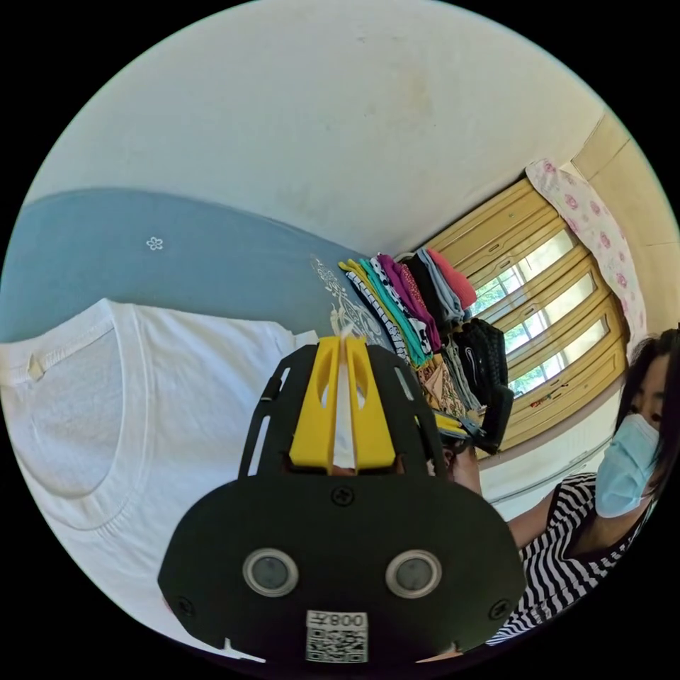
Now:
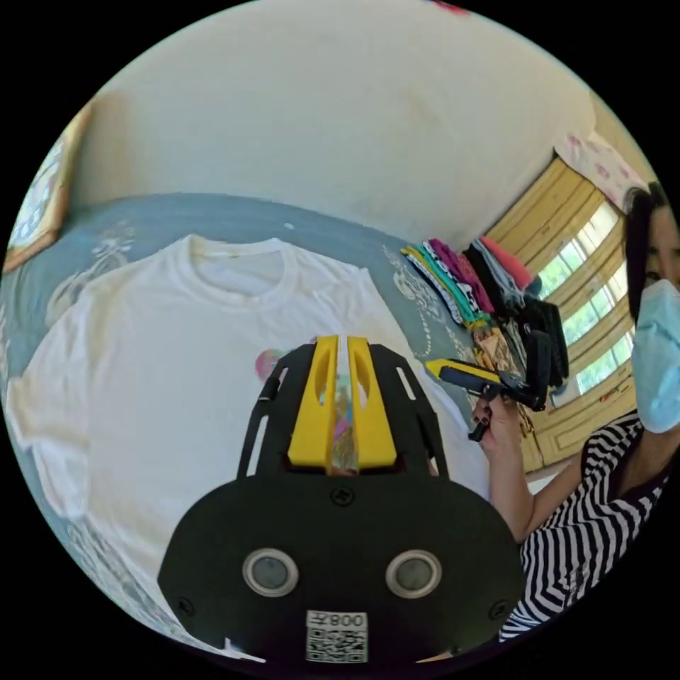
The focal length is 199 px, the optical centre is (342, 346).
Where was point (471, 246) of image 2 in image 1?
[416, 257]
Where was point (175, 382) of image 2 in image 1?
out of view
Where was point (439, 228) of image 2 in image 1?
[382, 234]
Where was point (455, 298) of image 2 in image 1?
[403, 334]
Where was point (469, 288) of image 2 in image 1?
[423, 326]
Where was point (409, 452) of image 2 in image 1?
on the gripper
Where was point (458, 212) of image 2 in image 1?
[407, 217]
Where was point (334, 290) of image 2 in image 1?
[233, 420]
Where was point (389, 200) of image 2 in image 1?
[331, 193]
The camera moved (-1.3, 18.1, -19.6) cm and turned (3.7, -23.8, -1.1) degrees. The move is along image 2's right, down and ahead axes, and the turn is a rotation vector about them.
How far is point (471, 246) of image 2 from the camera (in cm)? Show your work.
Same point in image 1: (416, 257)
Lens distortion: too large to triangulate
Depth by eye ≈ 90.9 cm
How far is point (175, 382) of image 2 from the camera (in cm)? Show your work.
Same point in image 1: out of view, so can't triangulate
Depth by eye ≈ 16.4 cm
